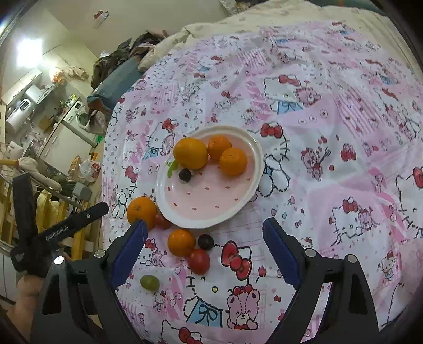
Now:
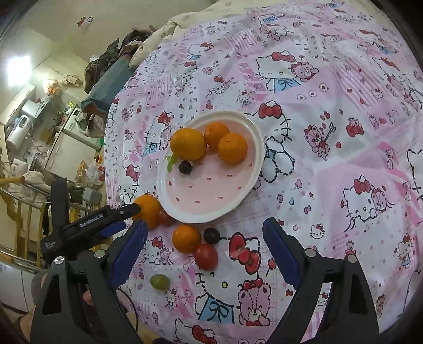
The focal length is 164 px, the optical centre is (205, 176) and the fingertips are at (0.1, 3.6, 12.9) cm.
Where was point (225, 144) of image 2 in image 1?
[227, 158]
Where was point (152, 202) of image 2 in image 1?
[149, 205]
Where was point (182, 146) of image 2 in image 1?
[186, 155]
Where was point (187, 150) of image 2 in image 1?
[191, 159]
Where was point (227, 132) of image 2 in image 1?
[229, 146]
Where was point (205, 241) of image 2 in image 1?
[198, 246]
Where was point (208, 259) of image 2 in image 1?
[201, 264]
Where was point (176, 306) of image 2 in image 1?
[164, 307]
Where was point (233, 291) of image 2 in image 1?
[222, 296]
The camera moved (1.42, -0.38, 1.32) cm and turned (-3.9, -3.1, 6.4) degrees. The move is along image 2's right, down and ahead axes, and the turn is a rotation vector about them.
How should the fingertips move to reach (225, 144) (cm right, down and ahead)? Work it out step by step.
Match in image 1: (227, 158)
Lens distortion: small
Corrected for the turn = (227, 158) rotated by (3.9, 3.1, -6.4) degrees = (234, 144)
Shift in x = 234 - 225 = 9 px, too small to triangulate
Depth ≈ 23.1 cm
Right of the camera = (x - centre x) * depth / focal length = (225 - 205) * 23.1 / 164 = 2.8 cm
Down from the camera = (y - centre y) * depth / focal length = (144 - 176) * 23.1 / 164 = -4.5 cm
From the fingertips = (right, down, depth) - fingertips = (2.8, -4.5, 23.1) - (0.1, 3.6, 12.9) = (2.7, -8.1, 10.2) cm
Between the fingers? no
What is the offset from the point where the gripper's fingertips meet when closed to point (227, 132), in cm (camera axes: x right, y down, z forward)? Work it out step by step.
Match in image 1: (229, 146)
Lens distortion: small
Corrected for the turn = (229, 146) rotated by (3.9, 3.1, -6.4) degrees = (234, 131)
Shift in x = 234 - 227 = 7 px, too small to triangulate
Depth ≈ 25.5 cm
Right of the camera ≈ 3.6 cm
Down from the camera ≈ -7.0 cm
From the fingertips = (right, down, depth) - fingertips = (3.6, -7.0, 25.5) - (0.1, 3.6, 12.9) = (3.5, -10.6, 12.6) cm
Between the fingers? no
